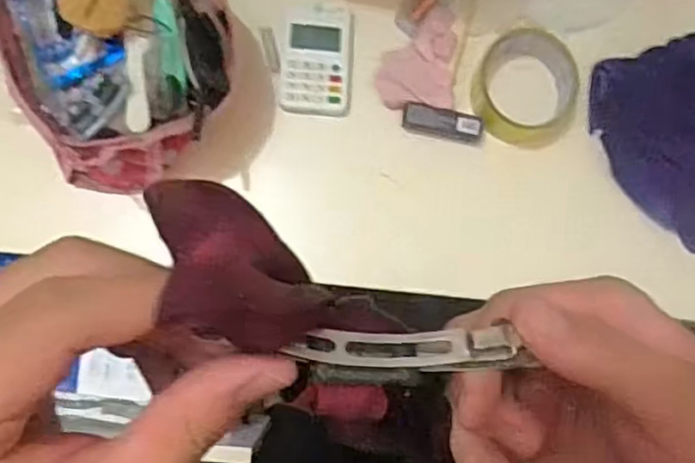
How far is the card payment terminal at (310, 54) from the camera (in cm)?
56.0
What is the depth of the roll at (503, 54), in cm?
56.8
